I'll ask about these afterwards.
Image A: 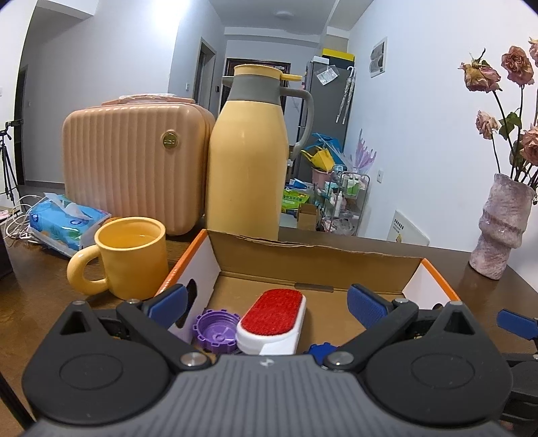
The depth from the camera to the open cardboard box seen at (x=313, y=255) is 334mm.
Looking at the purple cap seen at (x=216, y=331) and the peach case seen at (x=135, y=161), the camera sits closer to the purple cap.
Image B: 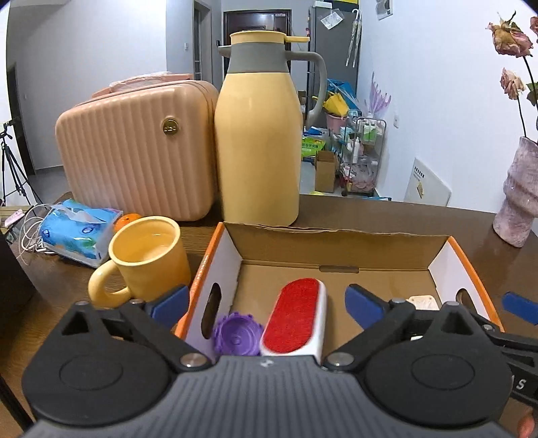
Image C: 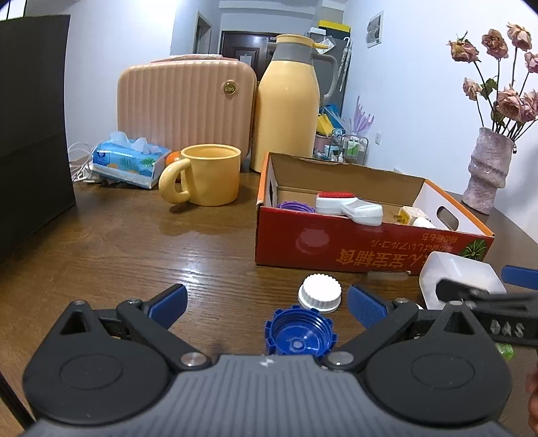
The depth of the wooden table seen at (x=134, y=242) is 274mm.
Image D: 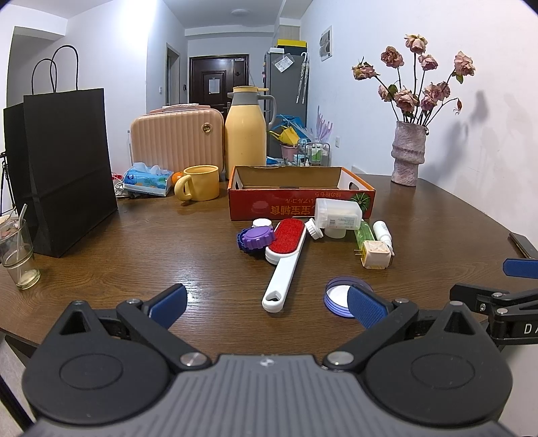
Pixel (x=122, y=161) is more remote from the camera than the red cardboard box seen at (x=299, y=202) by 2142mm.
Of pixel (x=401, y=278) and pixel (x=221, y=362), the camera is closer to pixel (x=221, y=362).
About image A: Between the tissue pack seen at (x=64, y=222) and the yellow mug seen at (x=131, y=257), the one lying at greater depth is the tissue pack.
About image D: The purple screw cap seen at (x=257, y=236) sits 391mm from the camera.
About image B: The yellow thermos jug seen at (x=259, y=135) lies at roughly 330mm from the camera.
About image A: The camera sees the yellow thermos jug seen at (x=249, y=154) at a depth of 371mm.
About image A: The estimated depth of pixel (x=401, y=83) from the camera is 1349mm.
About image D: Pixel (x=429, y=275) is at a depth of 356mm.
